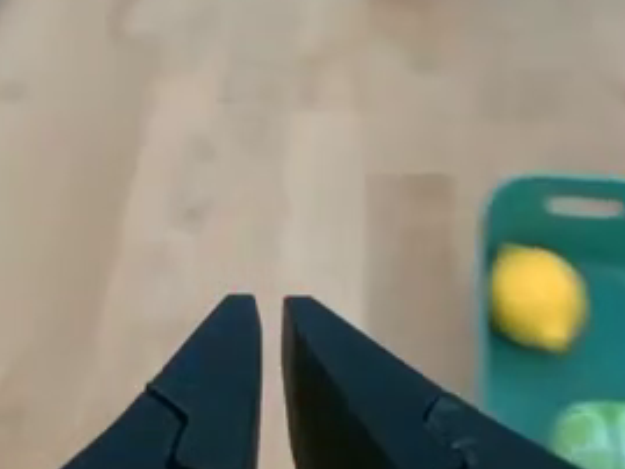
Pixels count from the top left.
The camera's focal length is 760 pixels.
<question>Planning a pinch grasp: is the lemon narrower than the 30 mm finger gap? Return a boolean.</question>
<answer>false</answer>
